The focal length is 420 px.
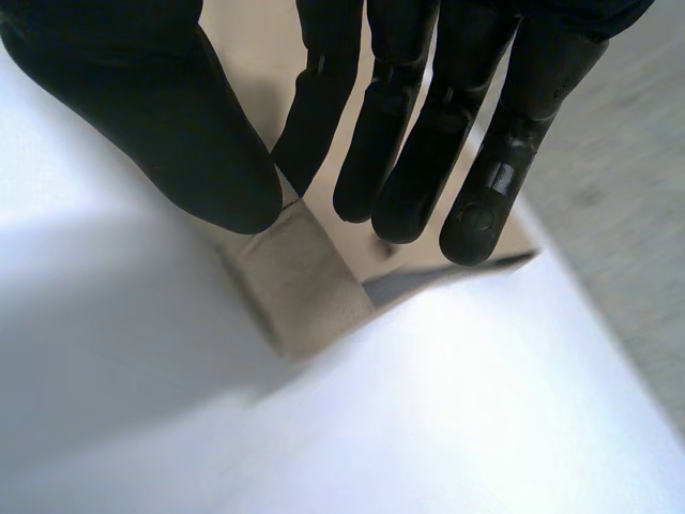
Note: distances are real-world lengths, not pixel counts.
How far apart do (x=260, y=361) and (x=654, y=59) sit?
0.583 m

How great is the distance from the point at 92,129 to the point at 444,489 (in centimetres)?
22.9

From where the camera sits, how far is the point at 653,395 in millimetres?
539

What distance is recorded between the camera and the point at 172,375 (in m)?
0.145

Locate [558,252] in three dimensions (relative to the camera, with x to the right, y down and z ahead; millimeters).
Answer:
(305, -2, 583)

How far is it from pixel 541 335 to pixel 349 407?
26.5 centimetres

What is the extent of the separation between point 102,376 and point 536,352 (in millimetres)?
334

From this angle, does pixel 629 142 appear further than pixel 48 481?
Yes

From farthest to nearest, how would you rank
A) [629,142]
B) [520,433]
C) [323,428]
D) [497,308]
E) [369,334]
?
[629,142]
[497,308]
[520,433]
[369,334]
[323,428]

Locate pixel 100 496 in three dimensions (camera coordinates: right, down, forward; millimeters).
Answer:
(-66, 67, 115)

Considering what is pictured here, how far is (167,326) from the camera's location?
0.153 m

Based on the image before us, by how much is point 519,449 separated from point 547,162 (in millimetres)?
434

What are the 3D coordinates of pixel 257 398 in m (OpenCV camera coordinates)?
(-0.031, 0.056, 0.162)

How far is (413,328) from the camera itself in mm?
251

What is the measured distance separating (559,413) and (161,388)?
0.311 m

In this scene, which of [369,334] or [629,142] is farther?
[629,142]

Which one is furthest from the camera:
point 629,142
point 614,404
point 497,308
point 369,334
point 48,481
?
point 629,142

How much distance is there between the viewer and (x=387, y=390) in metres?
0.211

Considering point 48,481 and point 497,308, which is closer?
point 48,481

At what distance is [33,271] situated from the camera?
133mm

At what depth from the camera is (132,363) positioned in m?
0.138

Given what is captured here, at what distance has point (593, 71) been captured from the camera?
52.9 cm

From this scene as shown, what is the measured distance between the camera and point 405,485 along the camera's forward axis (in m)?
0.188
